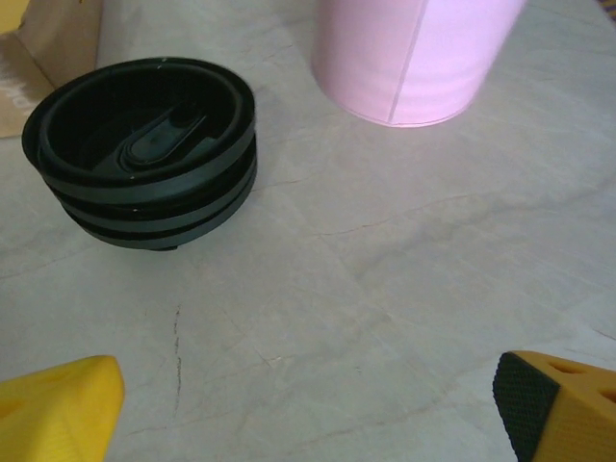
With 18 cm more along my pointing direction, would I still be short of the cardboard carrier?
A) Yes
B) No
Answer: B) No
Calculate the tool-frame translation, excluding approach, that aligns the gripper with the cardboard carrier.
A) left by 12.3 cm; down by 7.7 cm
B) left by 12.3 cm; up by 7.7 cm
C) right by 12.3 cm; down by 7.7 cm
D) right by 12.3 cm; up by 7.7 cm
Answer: B) left by 12.3 cm; up by 7.7 cm
